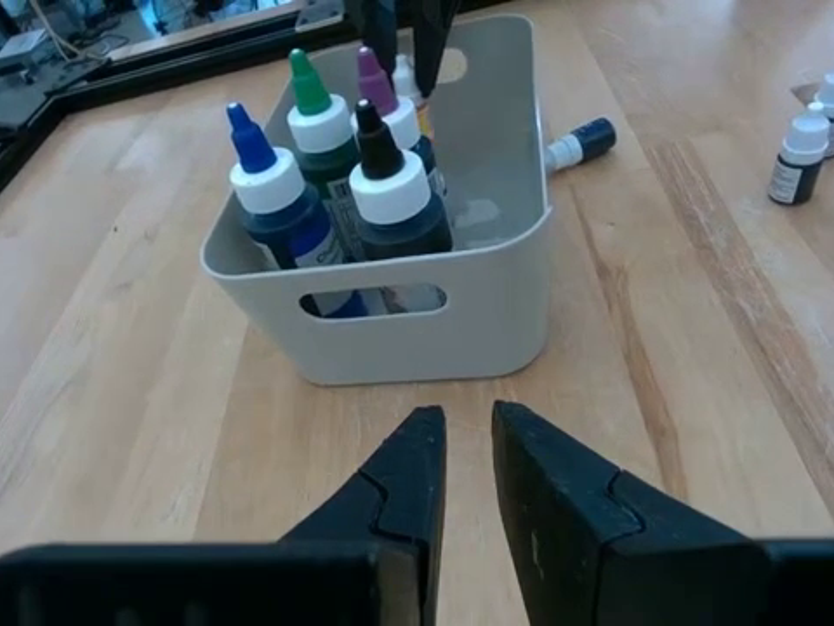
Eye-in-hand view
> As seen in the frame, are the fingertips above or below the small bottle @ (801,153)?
Below
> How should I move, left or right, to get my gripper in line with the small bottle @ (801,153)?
Right
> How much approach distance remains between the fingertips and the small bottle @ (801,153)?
0.170 m
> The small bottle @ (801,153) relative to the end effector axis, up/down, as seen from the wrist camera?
Up by 0.039 m
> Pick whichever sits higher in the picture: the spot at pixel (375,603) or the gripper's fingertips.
The gripper's fingertips
